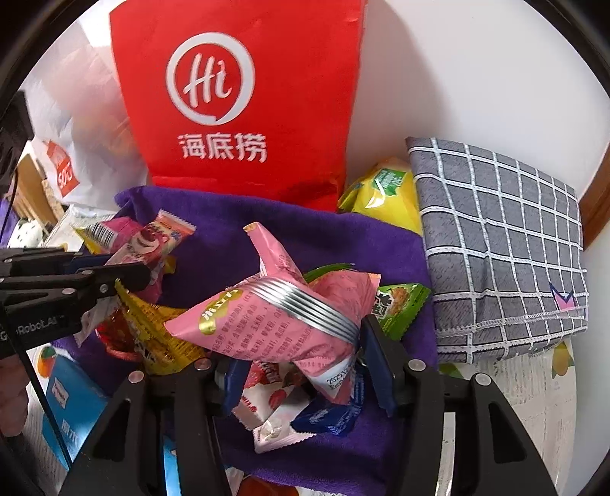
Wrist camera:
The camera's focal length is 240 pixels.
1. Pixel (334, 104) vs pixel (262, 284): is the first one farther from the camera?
Yes.
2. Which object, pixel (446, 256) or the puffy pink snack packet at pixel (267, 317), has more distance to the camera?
pixel (446, 256)
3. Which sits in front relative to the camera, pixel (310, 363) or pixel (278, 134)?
pixel (310, 363)
